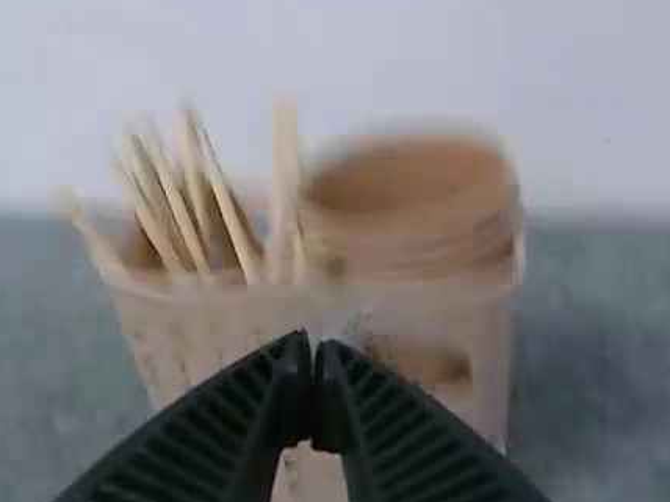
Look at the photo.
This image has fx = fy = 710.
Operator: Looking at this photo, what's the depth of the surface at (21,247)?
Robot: It's 21 inches away.
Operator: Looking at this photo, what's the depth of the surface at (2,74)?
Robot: It's 21 inches away.
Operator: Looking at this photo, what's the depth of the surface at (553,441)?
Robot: It's 13 inches away.
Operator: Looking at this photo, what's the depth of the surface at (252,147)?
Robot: It's 21 inches away.
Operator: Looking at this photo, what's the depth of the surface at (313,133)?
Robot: It's 21 inches away.
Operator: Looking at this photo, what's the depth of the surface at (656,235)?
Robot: It's 18 inches away.
